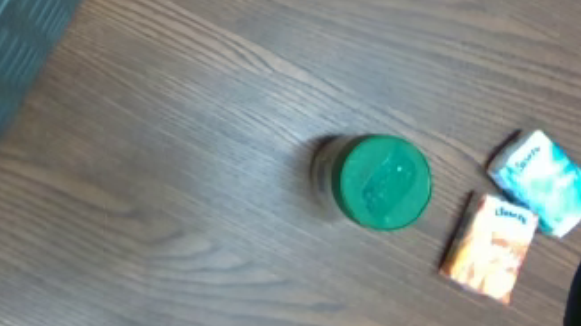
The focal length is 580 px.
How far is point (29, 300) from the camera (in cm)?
45.0
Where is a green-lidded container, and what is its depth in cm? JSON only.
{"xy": [369, 168], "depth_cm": 39.5}
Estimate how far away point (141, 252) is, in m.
0.460
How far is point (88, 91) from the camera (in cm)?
46.9
